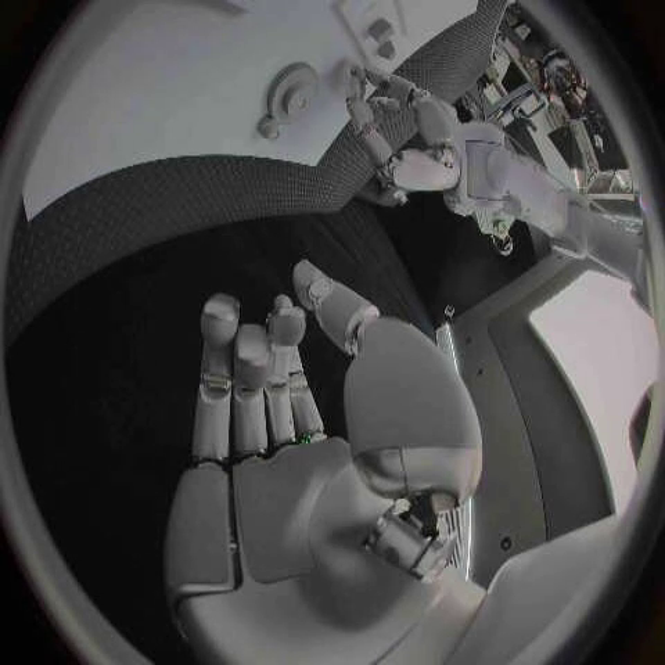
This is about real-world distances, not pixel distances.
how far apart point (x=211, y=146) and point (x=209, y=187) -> Around 5.2 cm
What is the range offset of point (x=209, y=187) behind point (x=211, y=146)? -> Around 4.4 cm
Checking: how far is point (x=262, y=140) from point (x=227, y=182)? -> Around 6.0 cm
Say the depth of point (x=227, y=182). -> Around 18.5 cm
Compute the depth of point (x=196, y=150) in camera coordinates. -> Around 11.5 cm
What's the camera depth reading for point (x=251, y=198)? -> Around 24.8 cm
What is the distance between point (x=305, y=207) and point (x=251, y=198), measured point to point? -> Around 21.0 cm
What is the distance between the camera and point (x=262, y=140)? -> Around 16.7 cm
